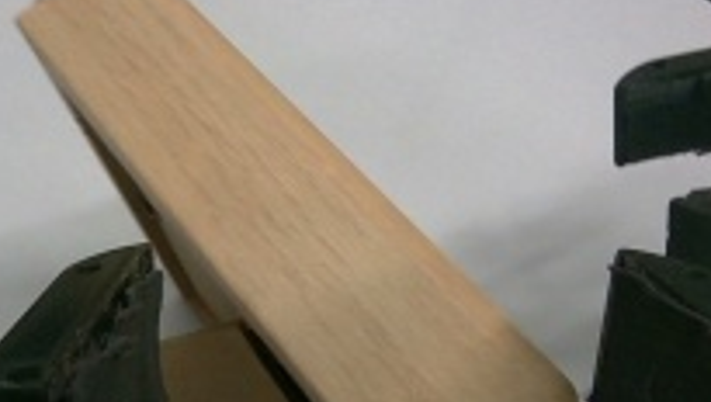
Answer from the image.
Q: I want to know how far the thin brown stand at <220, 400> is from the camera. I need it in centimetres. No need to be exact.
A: That's 15 centimetres.
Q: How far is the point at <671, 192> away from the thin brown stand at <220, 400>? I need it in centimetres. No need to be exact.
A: ~27 centimetres
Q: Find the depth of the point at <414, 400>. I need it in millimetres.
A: It's 101 millimetres away.
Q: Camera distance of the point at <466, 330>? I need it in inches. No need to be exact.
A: Its depth is about 4 inches.
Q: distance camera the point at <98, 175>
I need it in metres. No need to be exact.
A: It's 0.28 metres away.
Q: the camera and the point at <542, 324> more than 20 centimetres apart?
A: yes
